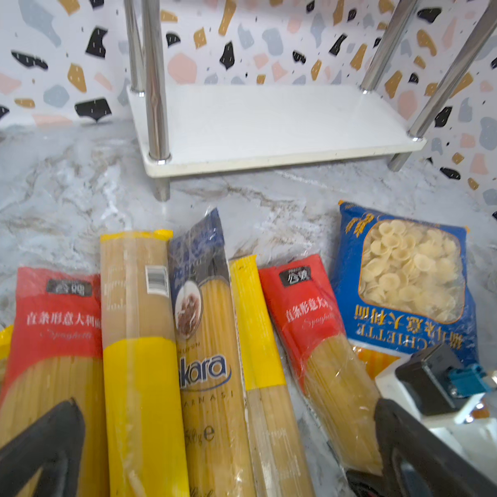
How far in front of the tool tip does the red pack at pixel (295, 283) sit along the approach axis, ignoring sideways offset?
(A) 22 cm
(B) 46 cm

A

Does the ray from the fingers go within 5 cm of the red pack at pixel (295, 283)?
(A) No
(B) Yes

A

